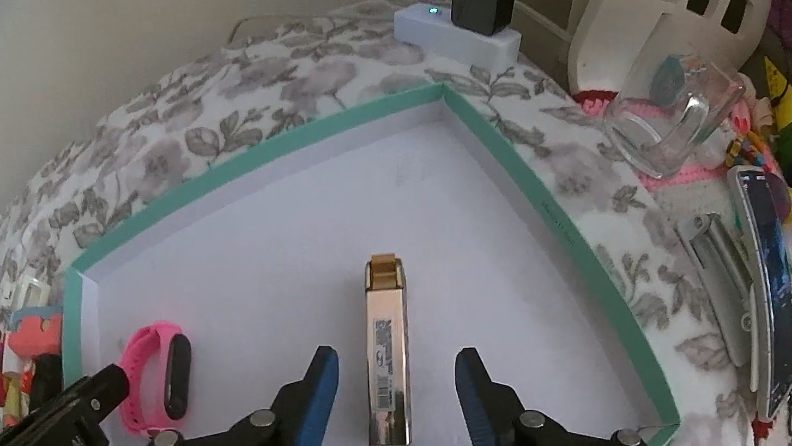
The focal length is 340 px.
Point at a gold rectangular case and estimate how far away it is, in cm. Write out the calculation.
Position in the image: (385, 297)
Edges: (366, 352), (407, 350)
Span in pixels = √((407 - 366)² + (352 - 350)²) = 41 px
Physical span ≈ 1.6 cm
Depth = focal length × physical span / span in pixels = 340 × 1.6 / 41 = 13.3 cm
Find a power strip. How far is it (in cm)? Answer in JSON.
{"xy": [459, 35], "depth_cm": 23.2}
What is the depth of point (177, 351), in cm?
14.0
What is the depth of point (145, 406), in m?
0.142
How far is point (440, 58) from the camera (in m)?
0.255
